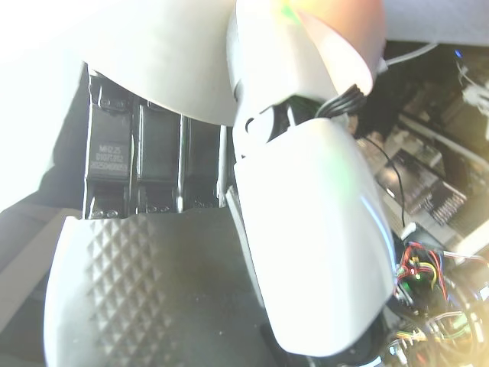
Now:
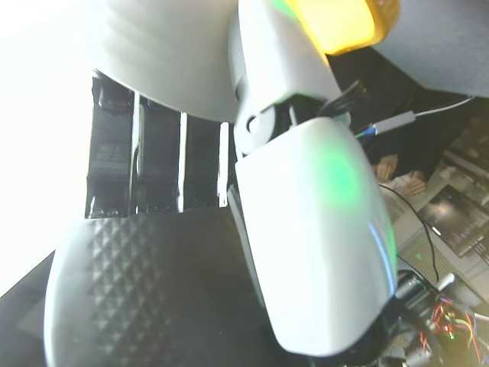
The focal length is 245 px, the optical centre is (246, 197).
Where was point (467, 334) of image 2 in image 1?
[431, 275]
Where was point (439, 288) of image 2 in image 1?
[402, 237]
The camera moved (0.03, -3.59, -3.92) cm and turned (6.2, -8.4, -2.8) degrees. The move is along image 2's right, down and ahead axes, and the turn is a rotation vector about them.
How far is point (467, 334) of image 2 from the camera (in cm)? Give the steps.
In image 1: (431, 275)
Lens distortion: too large to triangulate
Estimated depth: about 36.4 cm
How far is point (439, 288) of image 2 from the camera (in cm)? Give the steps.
In image 1: (402, 237)
Lens distortion: too large to triangulate
Estimated depth: about 51.3 cm
